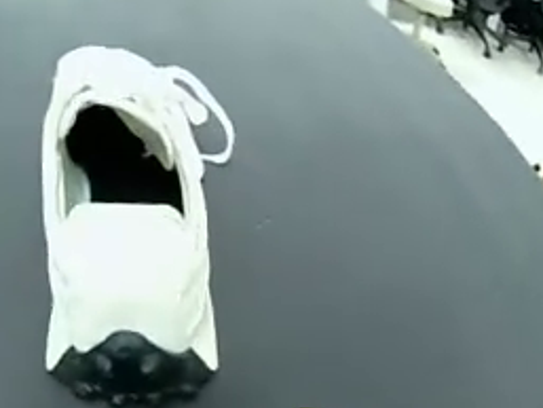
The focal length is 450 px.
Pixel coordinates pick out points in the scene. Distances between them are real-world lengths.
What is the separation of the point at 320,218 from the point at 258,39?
0.969ft

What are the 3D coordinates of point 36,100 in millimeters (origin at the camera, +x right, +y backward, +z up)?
(-216, -376, 105)

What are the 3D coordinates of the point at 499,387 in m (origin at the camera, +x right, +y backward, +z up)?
(0.165, -0.259, -0.114)

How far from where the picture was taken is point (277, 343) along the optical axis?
25.1 centimetres

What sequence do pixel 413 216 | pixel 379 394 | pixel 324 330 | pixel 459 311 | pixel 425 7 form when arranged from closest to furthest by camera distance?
pixel 379 394
pixel 324 330
pixel 459 311
pixel 413 216
pixel 425 7

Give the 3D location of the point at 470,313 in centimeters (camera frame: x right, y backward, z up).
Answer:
(14.9, -29.6, -7.2)

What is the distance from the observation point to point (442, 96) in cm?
51.9

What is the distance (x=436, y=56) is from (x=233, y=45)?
2.48 m

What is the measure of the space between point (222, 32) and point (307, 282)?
365 millimetres

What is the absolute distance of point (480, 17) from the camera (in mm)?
3004

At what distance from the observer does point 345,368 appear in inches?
9.76

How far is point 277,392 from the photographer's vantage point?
0.23 m

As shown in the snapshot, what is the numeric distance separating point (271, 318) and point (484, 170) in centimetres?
29.8

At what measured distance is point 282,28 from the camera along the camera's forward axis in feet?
1.85

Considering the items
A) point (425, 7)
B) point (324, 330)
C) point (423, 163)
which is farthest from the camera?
point (425, 7)

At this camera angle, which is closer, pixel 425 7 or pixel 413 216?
pixel 413 216

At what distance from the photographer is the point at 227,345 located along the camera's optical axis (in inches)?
9.56

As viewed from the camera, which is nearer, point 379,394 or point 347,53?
point 379,394

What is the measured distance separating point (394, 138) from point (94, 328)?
1.145ft

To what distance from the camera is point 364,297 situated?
0.940 ft

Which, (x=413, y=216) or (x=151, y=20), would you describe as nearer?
(x=413, y=216)

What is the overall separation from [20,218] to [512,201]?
1.437ft

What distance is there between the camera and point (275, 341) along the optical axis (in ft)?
0.82
